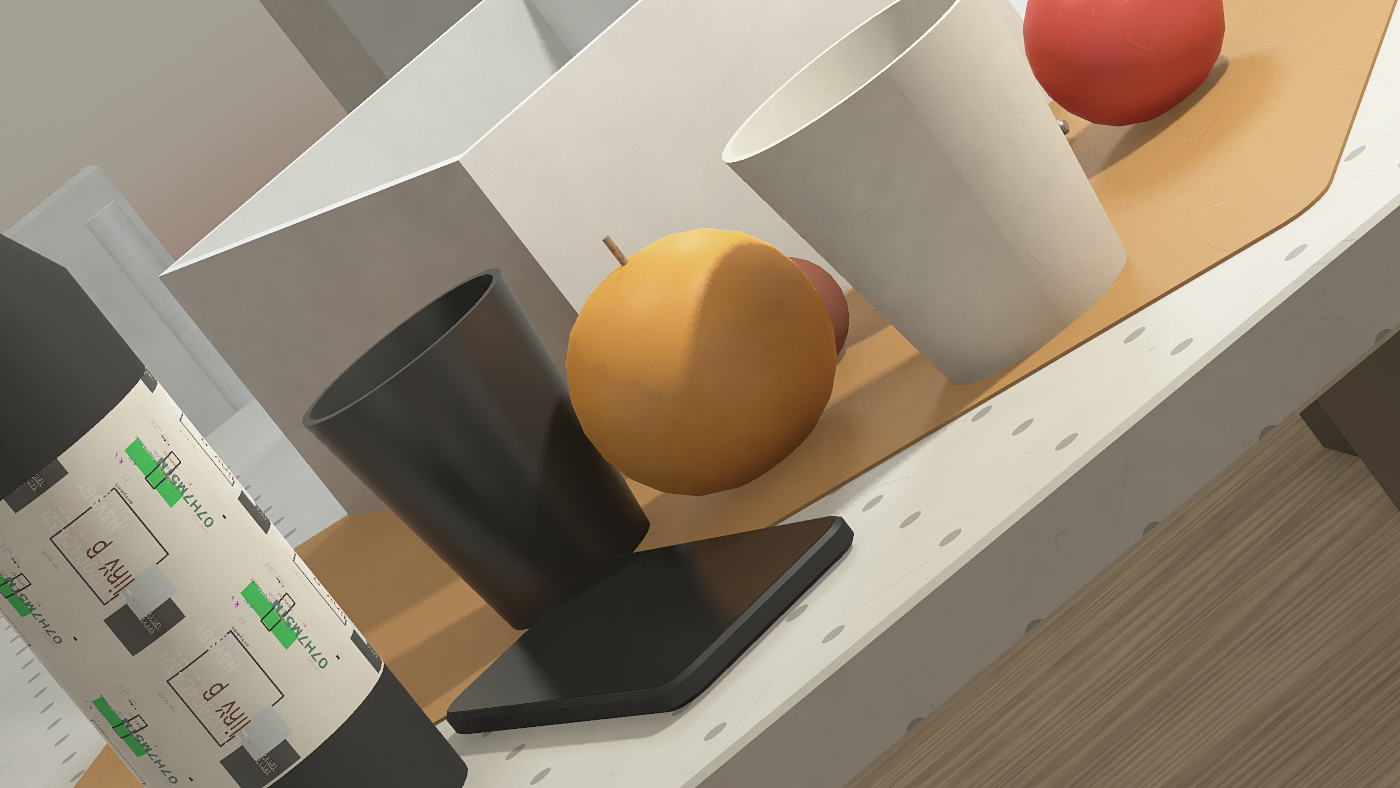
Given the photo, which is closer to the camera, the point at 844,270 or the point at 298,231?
the point at 844,270

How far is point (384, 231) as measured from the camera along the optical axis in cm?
148.9

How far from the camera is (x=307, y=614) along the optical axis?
1.236 metres

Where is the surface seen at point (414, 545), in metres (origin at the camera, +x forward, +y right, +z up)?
(1.575, -0.103, -0.055)

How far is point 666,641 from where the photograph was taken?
120.6cm

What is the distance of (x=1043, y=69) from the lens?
137.0cm

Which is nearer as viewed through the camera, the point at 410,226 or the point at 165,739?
the point at 165,739

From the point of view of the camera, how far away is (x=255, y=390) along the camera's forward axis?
168.1 centimetres

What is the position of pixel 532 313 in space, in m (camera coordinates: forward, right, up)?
(1.446, -0.056, 0.027)

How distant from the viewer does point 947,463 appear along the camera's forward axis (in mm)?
1209

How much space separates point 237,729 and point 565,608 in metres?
0.131

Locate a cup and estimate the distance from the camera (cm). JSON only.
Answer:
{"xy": [481, 449], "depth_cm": 132.8}

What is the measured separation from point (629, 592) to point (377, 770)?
9.6 cm

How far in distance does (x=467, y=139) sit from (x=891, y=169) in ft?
1.751

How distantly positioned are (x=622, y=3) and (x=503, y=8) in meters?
0.069

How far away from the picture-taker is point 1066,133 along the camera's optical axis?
4.716 feet

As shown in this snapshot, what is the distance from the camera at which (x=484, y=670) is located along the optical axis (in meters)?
1.350

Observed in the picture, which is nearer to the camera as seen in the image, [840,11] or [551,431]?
[551,431]
